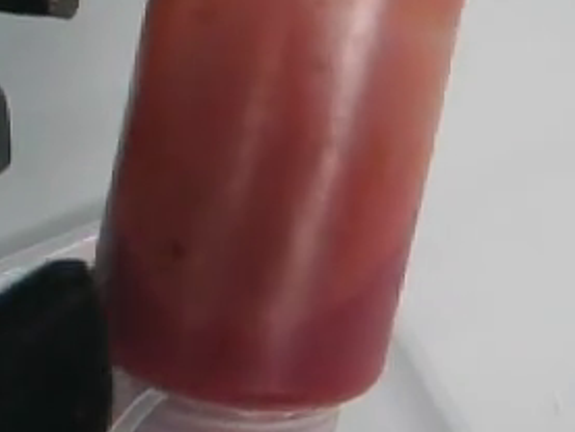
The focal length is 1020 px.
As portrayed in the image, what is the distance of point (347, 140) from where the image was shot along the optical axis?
20.3cm

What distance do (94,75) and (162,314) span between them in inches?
10.53

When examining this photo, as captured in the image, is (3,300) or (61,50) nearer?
(3,300)

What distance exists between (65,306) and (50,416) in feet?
0.04

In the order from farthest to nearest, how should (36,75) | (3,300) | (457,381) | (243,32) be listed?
(36,75), (457,381), (243,32), (3,300)

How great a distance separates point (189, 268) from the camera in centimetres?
20.6

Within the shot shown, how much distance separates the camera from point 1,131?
27.8 cm

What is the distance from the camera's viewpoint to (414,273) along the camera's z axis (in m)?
0.43

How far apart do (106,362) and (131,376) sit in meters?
0.09

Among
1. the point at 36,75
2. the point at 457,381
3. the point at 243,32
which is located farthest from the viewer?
the point at 36,75

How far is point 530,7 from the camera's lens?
0.49 m

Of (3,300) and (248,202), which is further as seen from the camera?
(248,202)

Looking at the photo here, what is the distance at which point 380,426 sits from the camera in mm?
398

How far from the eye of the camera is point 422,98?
212 millimetres

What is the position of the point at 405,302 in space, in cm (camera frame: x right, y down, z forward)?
(4.8, 3.5, 42.2)

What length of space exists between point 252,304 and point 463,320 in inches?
9.06

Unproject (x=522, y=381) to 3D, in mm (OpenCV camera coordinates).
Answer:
(94, 66, 411)

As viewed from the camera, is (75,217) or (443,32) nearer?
(443,32)

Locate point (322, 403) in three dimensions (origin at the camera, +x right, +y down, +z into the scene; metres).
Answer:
(0.007, 0.038, 0.213)

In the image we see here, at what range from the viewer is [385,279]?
0.22m

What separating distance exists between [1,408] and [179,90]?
0.372ft

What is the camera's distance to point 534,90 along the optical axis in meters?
0.47
